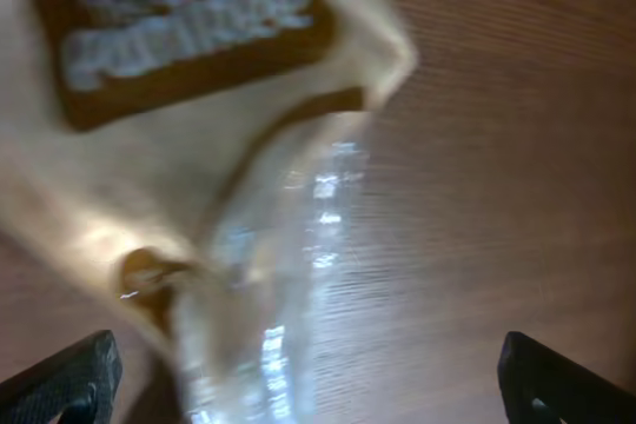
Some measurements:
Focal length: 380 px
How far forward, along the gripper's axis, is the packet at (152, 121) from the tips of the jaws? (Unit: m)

About 0.050 meters

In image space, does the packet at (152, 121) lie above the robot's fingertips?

Yes

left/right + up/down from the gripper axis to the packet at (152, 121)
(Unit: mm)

Left by 50 millimeters, then up by 46 millimeters

